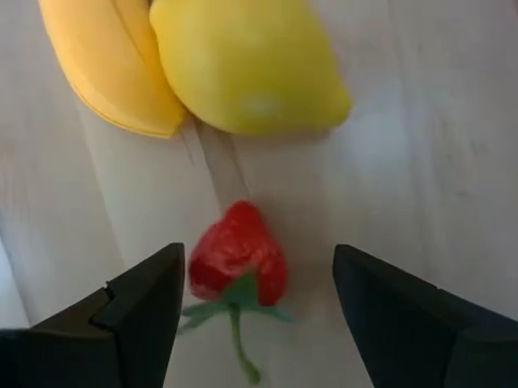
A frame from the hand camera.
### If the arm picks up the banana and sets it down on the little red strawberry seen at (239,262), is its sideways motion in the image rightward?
Yes

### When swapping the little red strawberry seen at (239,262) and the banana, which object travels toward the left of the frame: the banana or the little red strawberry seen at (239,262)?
The little red strawberry

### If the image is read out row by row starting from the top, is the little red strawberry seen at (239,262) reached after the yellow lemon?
Yes

